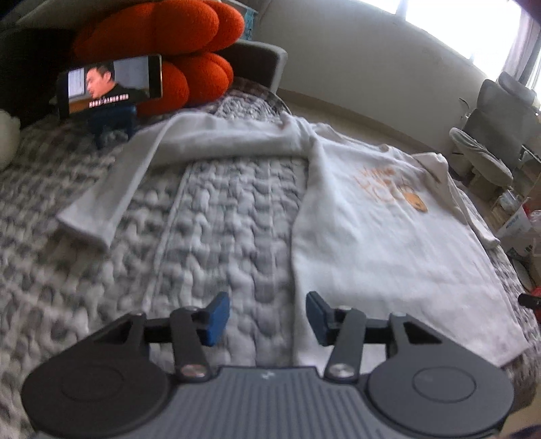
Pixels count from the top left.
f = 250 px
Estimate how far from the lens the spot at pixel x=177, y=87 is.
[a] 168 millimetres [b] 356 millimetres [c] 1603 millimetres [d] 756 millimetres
b
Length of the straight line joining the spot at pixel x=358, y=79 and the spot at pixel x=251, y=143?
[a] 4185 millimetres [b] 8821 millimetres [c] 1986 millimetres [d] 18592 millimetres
c
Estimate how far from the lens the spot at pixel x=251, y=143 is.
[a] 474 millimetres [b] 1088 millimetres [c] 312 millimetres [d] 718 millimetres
c
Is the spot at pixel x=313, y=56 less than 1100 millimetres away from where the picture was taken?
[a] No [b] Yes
a
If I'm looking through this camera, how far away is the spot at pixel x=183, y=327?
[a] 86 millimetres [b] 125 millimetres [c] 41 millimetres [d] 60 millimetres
a
